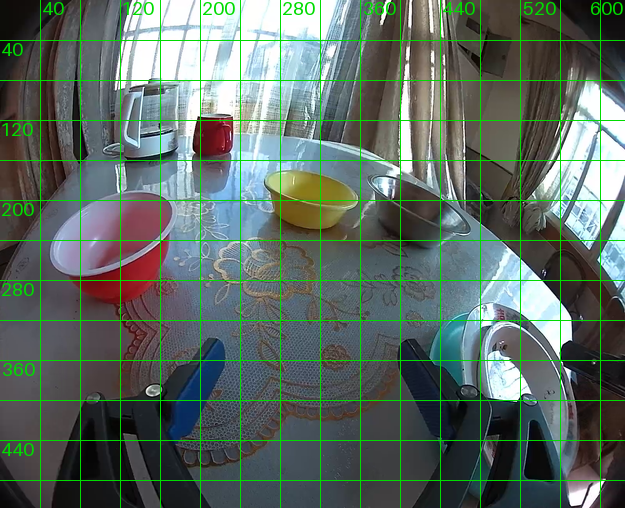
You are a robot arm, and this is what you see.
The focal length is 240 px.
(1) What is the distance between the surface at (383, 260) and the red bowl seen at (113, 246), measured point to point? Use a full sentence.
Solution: Measured point to point, the surface at (383, 260) and the red bowl seen at (113, 246) are 28.4 cm apart.
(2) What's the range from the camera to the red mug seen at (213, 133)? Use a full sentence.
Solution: Seen from the camera, the red mug seen at (213, 133) lies at a depth of 38.8 cm.
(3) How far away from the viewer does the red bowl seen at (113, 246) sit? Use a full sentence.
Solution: The red bowl seen at (113, 246) is at a depth of 16.9 cm.
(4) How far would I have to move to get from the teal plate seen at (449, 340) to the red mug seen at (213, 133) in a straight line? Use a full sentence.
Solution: The real-world distance between the teal plate seen at (449, 340) and the red mug seen at (213, 133) is approximately 50.4 cm.
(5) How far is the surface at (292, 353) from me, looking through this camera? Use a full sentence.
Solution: From the viewpoint of this photo, the surface at (292, 353) is 15.4 cm away.
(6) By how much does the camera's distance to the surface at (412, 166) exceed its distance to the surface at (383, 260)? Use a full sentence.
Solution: Measured from the camera, the surface at (412, 166) sits behind the surface at (383, 260) by 72.4 cm.
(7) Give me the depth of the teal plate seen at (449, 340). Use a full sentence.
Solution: The camera sees the teal plate seen at (449, 340) at a depth of 18.2 cm.
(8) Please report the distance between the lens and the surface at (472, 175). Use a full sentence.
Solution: The camera depth at the surface at (472, 175) is 176.6 cm.
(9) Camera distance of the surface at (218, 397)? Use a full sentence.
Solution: The camera sees the surface at (218, 397) at a depth of 11.9 cm.
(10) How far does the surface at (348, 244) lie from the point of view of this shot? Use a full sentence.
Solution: The distance between the lens and the surface at (348, 244) is 26.9 cm.
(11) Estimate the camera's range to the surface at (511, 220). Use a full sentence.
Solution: Seen from the camera, the surface at (511, 220) lies at a depth of 141.0 cm.
